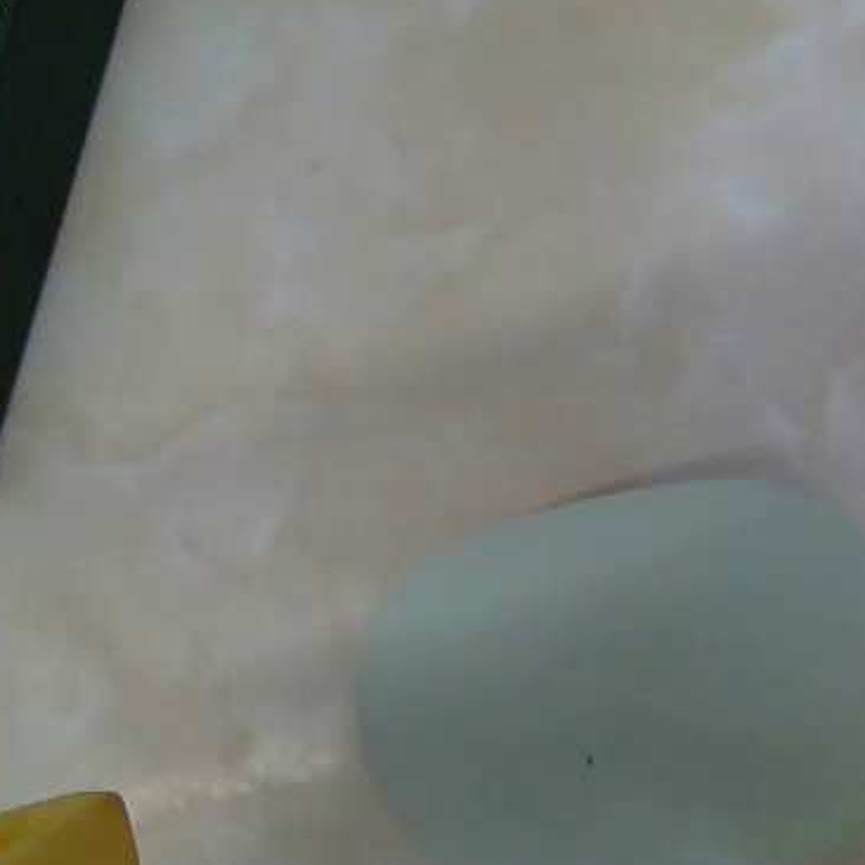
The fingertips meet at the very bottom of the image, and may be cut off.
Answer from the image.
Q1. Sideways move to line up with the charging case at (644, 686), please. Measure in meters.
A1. 0.014 m to the right.

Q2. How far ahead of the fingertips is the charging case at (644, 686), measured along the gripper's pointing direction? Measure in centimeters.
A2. ~0.7 cm.

